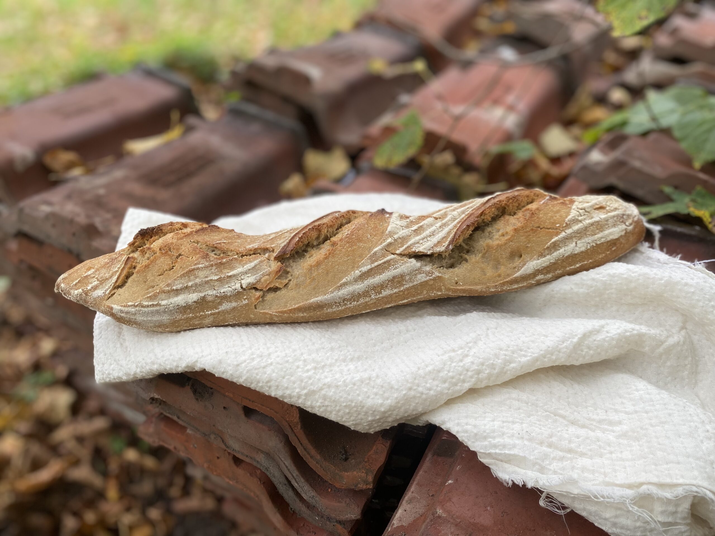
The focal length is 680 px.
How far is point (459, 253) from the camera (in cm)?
43.2
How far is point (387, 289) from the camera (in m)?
0.419
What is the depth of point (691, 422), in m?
0.384
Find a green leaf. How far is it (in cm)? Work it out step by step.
Pixel: (401, 142)
Opposite edges: (379, 168), (419, 116)
Apparent span = √((419 − 379)² + (168 − 116)²) = 66 px
Real span ≈ 5.8 cm
Distance from the camera = focal length × real span / apparent span = 680 × 5.8 / 66 = 59.8 cm
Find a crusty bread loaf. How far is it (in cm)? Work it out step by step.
Pixel: (352, 262)
Opposite edges: (61, 292), (640, 228)
Apparent span = √((640 − 61)² + (292 − 228)²) = 583 px
Real span ≈ 36.1 cm
Distance from the camera = focal length × real span / apparent span = 680 × 36.1 / 583 = 42.1 cm
